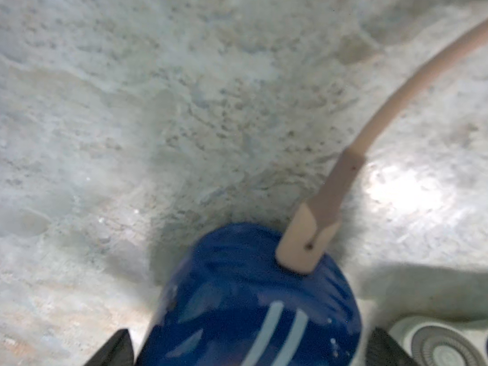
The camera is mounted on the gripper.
**Compared with the pink plug seen at column 311, row 237, which side is the blue shaver seen at column 235, row 302 on in the image, left or right? Format: JSON**
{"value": "left"}

**As seen in the frame, should the pink plug seen at column 311, row 237 be carried up or down to reach the blue shaver seen at column 235, row 302? Format: JSON**
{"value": "down"}

